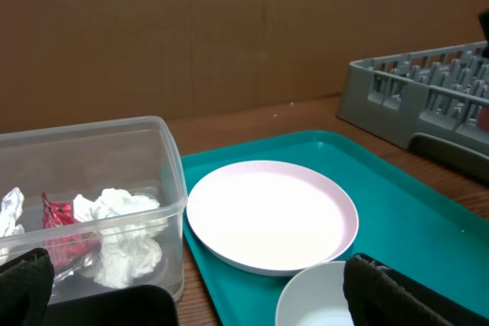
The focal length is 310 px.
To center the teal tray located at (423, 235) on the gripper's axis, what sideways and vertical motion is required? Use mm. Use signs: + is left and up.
[-240, -145]

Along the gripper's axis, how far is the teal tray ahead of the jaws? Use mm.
185

